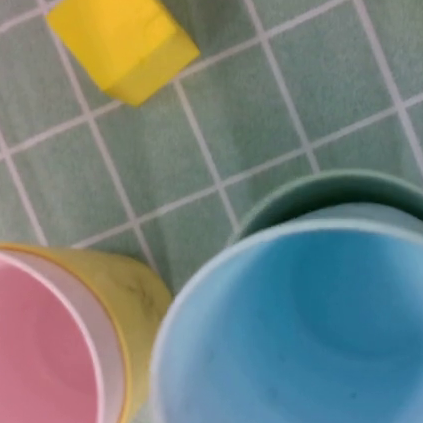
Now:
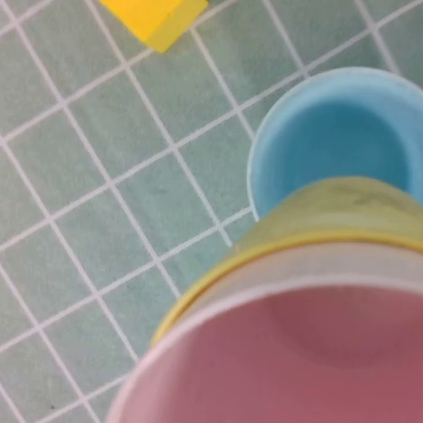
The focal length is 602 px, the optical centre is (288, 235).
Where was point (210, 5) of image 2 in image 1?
[202, 55]
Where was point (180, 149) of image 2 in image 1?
[142, 226]
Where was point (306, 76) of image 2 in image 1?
[310, 155]
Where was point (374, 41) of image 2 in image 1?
[400, 123]
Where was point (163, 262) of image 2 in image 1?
hidden
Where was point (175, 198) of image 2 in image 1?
hidden
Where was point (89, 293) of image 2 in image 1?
hidden
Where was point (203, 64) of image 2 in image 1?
[184, 125]
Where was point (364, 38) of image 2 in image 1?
[388, 118]
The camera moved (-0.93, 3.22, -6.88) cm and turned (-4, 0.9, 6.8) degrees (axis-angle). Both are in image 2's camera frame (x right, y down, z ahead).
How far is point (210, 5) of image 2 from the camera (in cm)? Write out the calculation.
In image 1: (202, 55)
Lens distortion: small
With the camera's turn undone = (202, 55) rotated by (4, -0.9, -6.8) degrees = (166, 20)
Shift in x = 166 − 210 = -44 px
Pixels from centre = 166 − 288 = -122 px
Depth = (focal length × move right − pixels from centre × move ahead) / shift = (602 × (-0.93) − (-122) × (-6.88)) / (-44) = (-559.86 − 839.36) / (-44) = -1399.22 / (-44) = 31.8 cm
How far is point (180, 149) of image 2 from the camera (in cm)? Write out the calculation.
In image 1: (142, 226)
Lens distortion: small
With the camera's turn undone = (142, 226) rotated by (4, -0.9, -6.8) degrees = (129, 202)
Shift in y = 202 − 149 = 53 px
Pixels from centre = 202 − 235 = -33 px
Depth = (focal length × move down − pixels from centre × move ahead) / shift = (602 × 3.22 − (-33) × (-6.88)) / 53 = (1938.44 − 227.04) / 53 = 1711.4 / 53 = 32.3 cm
